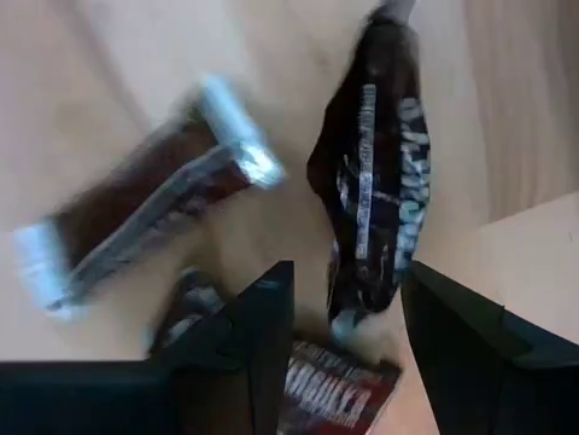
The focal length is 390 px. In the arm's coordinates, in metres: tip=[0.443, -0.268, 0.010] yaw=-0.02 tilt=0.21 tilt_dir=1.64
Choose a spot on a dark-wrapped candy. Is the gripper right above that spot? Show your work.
Dark-wrapped candy: pixel (376, 181)
Going straight down, the gripper lands at: (358, 282)
Gap right in the picture ≈ 0.003 m
Gap up in the picture ≈ 0.028 m
Picture right, in the arm's axes = (cos(yaw), sin(yaw)) = (cos(-0.02), sin(-0.02)) = (1.000, -0.020)
Picture up, in the arm's axes = (-sin(yaw), cos(yaw)) = (0.020, 1.000)
Move = gap right × picture right + gap up × picture up = 0.003 × (1.000, -0.020) + 0.028 × (0.020, 1.000) = (0.004, 0.028) m
Goal = tip + move = (0.443, -0.268) + (0.004, 0.028) = (0.447, -0.240) m
Distance to move = √(0.004² + 0.028²) = 0.028 m
Lined up (within 0.02 m)? 0.028 ≥ 0.02, so no
